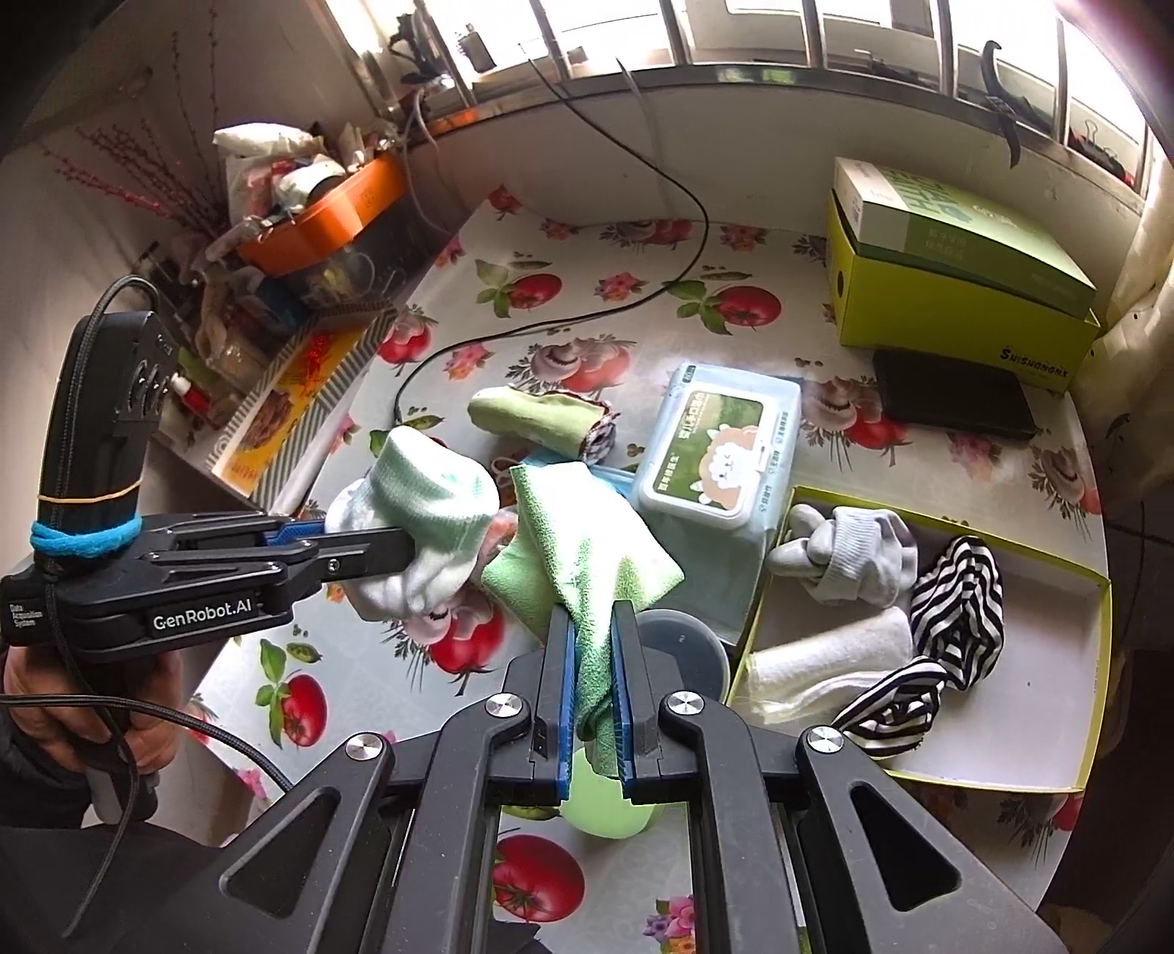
Which has more distance from the camera: the striped cloth near [947, 624] or the tomato-print tablecloth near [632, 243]? Tell me briefly.
=> The tomato-print tablecloth, by depth.
Between the white roll and the rolled green cloth near [536, 419], what's closest to the camera? Tell me briefly.
=> That's the white roll.
What's the real length of the rolled green cloth near [536, 419], longest dimension? Tell me briefly.
=> That's around 0.117 meters.
Of the grey sock and the green towel, which is a longer way from the camera? Tell me briefly.
=> The grey sock, I'd say.
